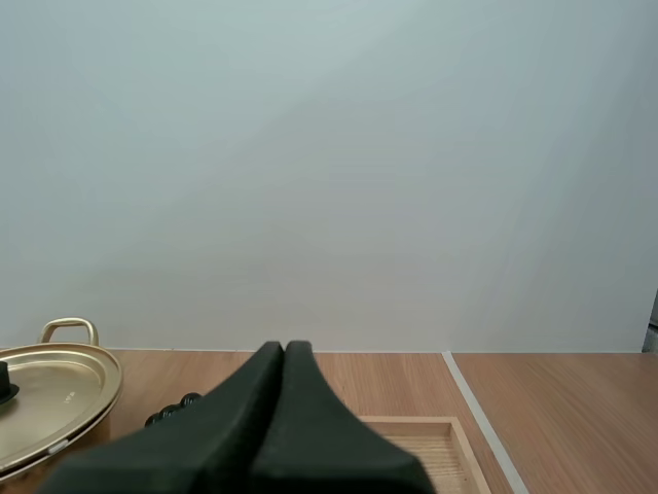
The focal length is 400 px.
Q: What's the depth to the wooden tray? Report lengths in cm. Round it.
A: 34 cm
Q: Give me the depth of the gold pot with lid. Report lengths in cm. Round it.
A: 30 cm
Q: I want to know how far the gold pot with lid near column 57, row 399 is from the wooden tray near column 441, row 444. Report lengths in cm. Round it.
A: 31 cm
